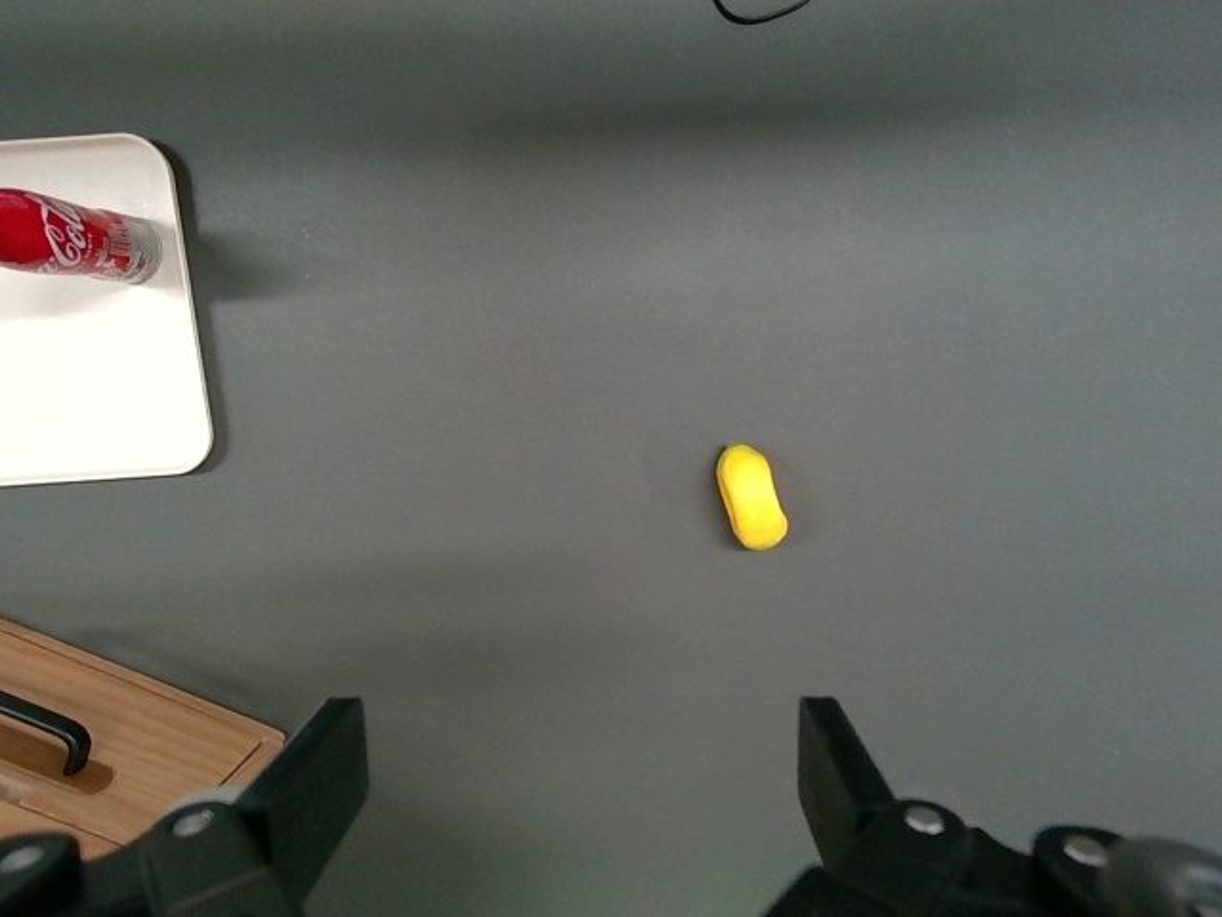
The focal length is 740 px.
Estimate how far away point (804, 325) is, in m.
0.597
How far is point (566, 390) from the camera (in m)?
0.604
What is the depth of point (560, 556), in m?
0.626
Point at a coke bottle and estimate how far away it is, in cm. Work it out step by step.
Position in the image: (73, 239)
Edge pixels: (73, 274), (82, 206)
Size in pixels = sqrt((82 - 73)^2 + (274 - 206)^2) = 69 px
Actual size: about 4.9 cm
Depth = focal length * actual size / size in pixels = 740 * 4.9 / 69 = 52.6 cm
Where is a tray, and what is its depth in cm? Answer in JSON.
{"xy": [107, 383], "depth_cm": 59.9}
